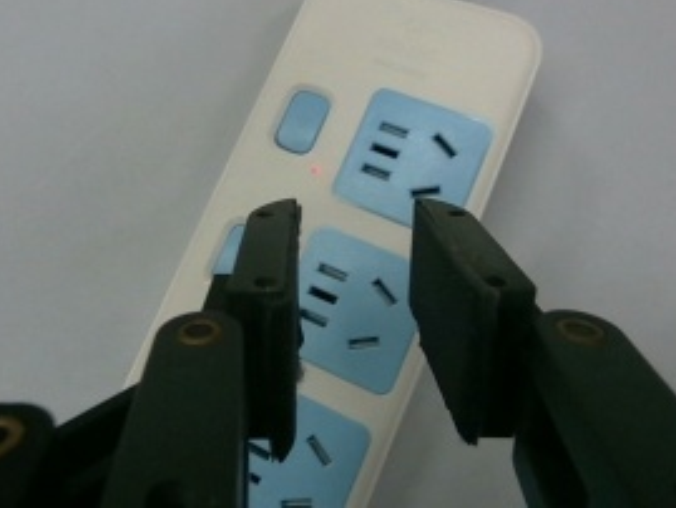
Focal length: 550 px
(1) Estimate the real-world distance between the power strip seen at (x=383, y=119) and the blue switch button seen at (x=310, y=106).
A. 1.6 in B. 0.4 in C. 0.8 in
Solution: C
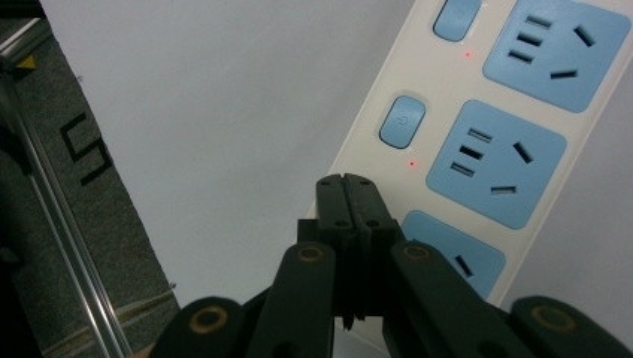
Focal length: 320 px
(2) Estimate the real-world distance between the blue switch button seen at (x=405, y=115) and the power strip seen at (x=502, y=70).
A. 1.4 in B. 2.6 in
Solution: A
